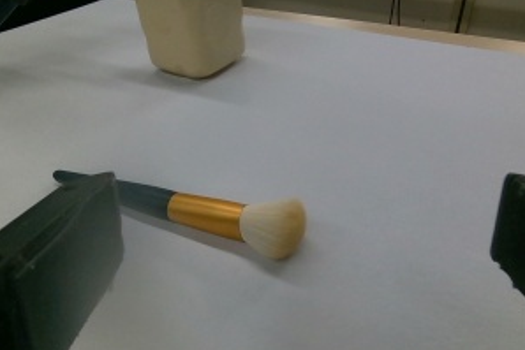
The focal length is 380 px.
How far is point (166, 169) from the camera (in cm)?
26.2
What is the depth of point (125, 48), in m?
0.462
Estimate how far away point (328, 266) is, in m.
0.190
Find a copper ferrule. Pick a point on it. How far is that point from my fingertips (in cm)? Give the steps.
Where the fingertips would meet: pixel (301, 181), depth ≈ 11.2 cm
Copper ferrule: pixel (205, 213), depth ≈ 20.4 cm
Forward = object depth − fingertip depth = 20.4 − 11.2 = 9.2 cm
Right of the fingertips ≈ -4.4 cm
Down from the fingertips ≈ 2.3 cm
Distance = √(forward² + right² + down²) = √(9.2² + (-4.4)² + 2.3²) = 10.5 cm
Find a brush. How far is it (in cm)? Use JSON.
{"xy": [266, 224], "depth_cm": 18.4}
